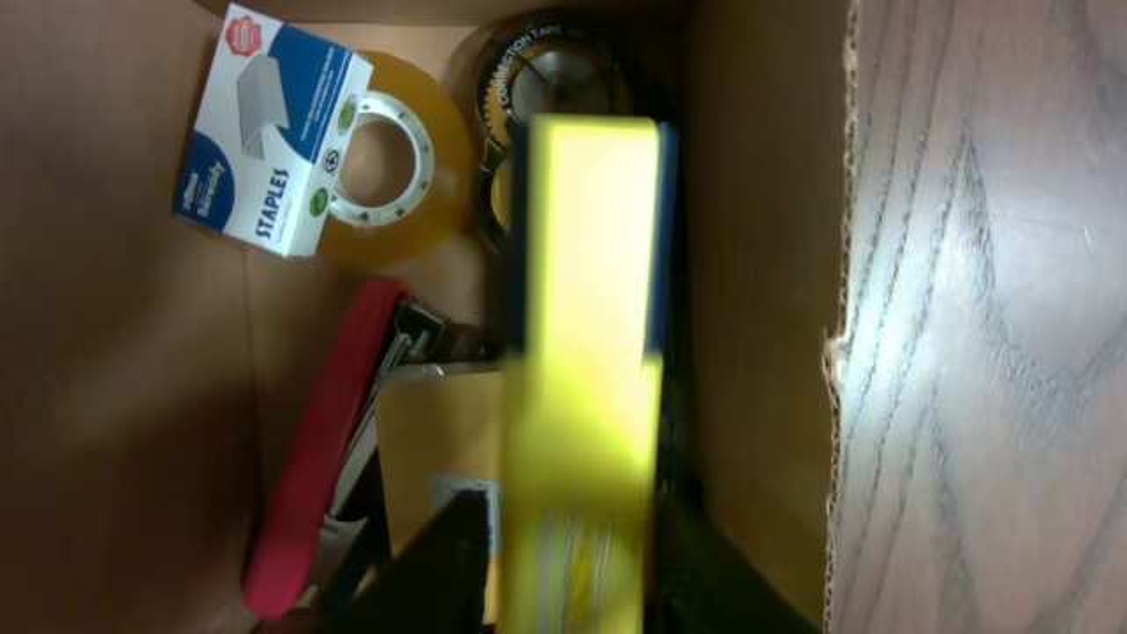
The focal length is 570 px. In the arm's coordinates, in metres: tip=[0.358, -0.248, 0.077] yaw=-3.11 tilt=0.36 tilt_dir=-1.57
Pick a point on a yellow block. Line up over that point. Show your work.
Yellow block: pixel (581, 353)
Going straight down, the gripper lands at: (562, 520)
Gap right in the image ≈ 0.002 m
Gap up in the image ≈ 0.031 m
Image right, in the arm's axes = (cos(yaw), sin(yaw)) = (cos(-3.11), sin(-3.11)) = (-1.000, -0.032)
Image up, in the arm's axes = (-sin(yaw), cos(yaw)) = (0.032, -1.000)
Move = gap right × image right + gap up × image up = 0.002 × (-1.000, -0.032) + 0.031 × (0.032, -1.000) = (-0.001, -0.031) m
Goal = tip + move = (0.358, -0.248) + (-0.001, -0.031) = (0.357, -0.279) m
Length of the move = √((-0.001)² + (-0.031)²) = 0.031 m
Lined up before moving (within 0.02 m)? 0.031 ≥ 0.02, so no
